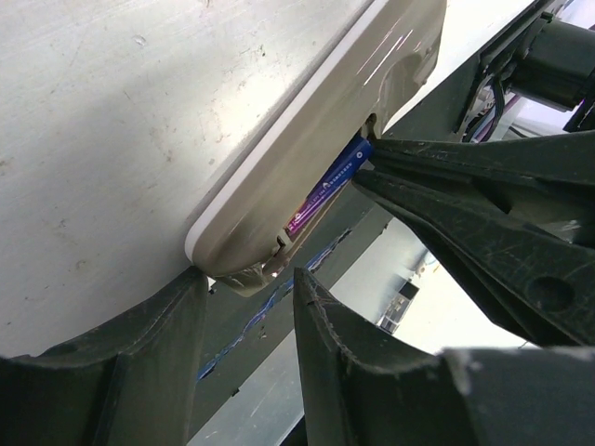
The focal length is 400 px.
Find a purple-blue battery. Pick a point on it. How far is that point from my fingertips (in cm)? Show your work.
Where the fingertips would meet: at (248, 273), depth: about 14.9 cm
Purple-blue battery: at (356, 152), depth: about 14.3 cm
Forward = object depth - fingertip depth = 14.3 - 14.9 = -0.6 cm
Right of the fingertips: about 3.8 cm
Down from the fingertips: about -4.4 cm
Total distance = sqrt(forward^2 + right^2 + down^2) = sqrt((-0.6)^2 + 3.8^2 + (-4.4)^2) = 5.8 cm
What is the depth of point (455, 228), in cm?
11.3
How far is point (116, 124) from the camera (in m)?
0.09
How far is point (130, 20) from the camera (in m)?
0.08
